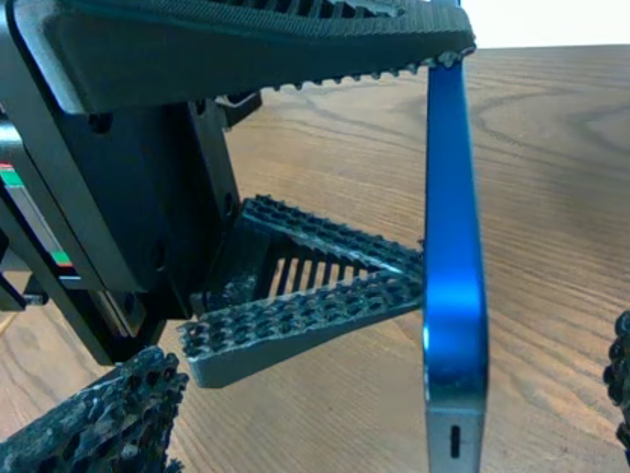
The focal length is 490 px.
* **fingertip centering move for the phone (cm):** 1.0 to the right, then 4.1 up
